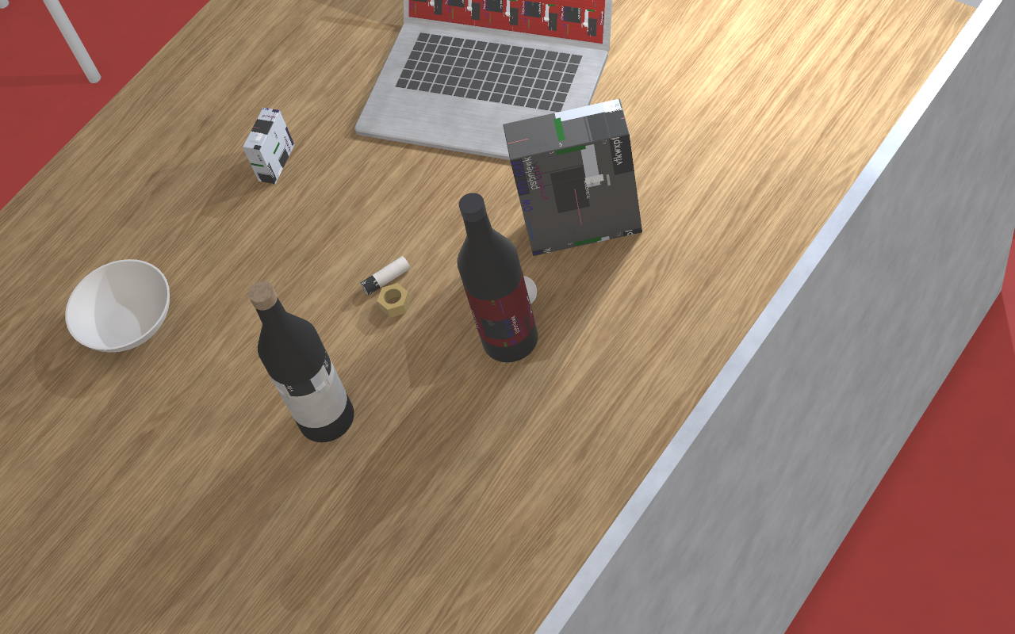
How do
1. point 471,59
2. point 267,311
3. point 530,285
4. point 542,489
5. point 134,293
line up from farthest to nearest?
point 471,59, point 134,293, point 530,285, point 542,489, point 267,311

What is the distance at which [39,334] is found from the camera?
2141 mm

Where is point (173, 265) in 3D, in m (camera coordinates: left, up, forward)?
(0.482, 0.075, 2.171)

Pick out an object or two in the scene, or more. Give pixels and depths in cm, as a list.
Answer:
- laptop (485, 70): 226.7 cm
- bottle (300, 368): 182.3 cm

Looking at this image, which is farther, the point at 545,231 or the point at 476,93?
the point at 476,93

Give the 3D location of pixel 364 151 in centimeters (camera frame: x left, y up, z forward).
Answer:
(21.2, 24.5, 223.2)

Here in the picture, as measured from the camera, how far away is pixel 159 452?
2002 millimetres

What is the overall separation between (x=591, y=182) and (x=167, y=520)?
70.3 centimetres

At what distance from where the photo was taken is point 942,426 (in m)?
2.588

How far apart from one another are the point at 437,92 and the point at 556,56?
18.6 centimetres

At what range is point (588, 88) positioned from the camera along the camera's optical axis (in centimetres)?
221.6

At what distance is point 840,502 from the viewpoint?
2345 millimetres

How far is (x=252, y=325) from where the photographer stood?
6.863 ft

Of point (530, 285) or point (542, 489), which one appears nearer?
point (542, 489)

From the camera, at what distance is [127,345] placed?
2.046m

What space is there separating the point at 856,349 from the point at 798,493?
9.00 inches

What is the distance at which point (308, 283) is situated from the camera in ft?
6.944

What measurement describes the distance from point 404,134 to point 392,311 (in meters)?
0.313
